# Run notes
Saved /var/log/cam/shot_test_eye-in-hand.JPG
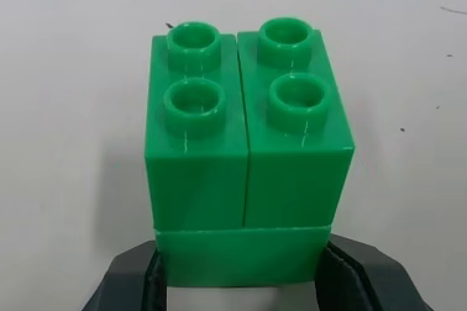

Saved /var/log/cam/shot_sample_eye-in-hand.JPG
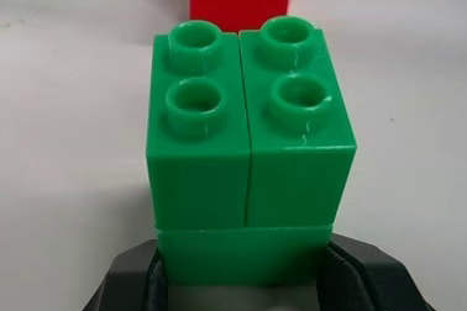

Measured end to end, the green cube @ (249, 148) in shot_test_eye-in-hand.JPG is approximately 49 mm.
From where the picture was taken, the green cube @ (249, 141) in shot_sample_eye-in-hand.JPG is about 77 mm away.
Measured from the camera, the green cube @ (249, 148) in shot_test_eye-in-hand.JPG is 76 mm away.
